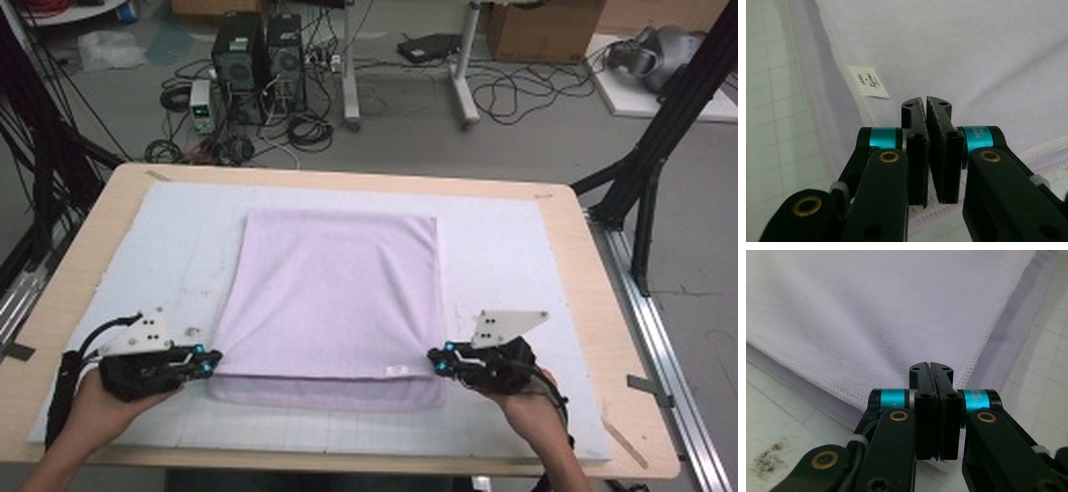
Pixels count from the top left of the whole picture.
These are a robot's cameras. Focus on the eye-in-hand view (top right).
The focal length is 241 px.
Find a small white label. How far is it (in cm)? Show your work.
Location: (869, 80)
Opposite edges: (860, 86), (878, 76)
Span in pixels = √((878 - 860)² + (86 - 76)²) = 21 px
Actual span ≈ 1.7 cm
Depth = focal length · actual span / span in pixels = 241 · 1.7 / 21 = 19.5 cm
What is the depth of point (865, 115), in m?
0.178
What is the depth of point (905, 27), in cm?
23.5
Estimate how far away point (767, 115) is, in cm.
18.5
